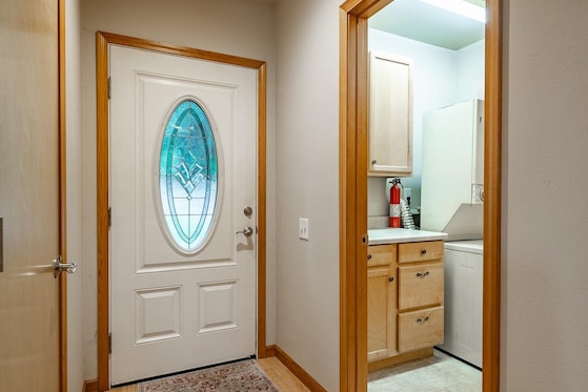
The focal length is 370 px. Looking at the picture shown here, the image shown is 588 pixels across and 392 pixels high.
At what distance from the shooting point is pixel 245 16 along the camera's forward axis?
2637 millimetres

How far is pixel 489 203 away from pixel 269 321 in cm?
196

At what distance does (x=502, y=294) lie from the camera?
1.09 metres

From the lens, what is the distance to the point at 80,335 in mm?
2012

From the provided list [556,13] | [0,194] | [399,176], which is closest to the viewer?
[0,194]

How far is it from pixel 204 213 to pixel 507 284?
1.91 m

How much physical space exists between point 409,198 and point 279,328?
1601mm

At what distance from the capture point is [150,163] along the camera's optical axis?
2384 mm

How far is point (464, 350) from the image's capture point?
2.60 metres

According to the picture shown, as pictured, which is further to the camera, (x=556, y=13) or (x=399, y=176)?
(x=399, y=176)

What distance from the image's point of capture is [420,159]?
334cm

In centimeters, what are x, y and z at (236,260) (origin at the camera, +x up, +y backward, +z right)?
(-45, -259, -40)

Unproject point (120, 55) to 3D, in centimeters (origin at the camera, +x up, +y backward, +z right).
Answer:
(85, -231, -105)

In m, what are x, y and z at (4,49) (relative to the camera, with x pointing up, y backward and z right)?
(0.26, -0.69, -0.52)

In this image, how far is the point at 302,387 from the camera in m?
2.23

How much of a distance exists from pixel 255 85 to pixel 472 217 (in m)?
1.94

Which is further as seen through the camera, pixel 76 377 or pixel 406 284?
pixel 406 284

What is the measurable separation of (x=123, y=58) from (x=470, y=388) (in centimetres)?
294

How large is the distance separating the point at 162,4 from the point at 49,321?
2.06m

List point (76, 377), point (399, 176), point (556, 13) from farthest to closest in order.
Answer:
1. point (399, 176)
2. point (76, 377)
3. point (556, 13)

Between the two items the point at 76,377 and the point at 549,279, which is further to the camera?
the point at 76,377

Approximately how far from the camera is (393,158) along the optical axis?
276cm

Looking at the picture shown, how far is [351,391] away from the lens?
185 cm
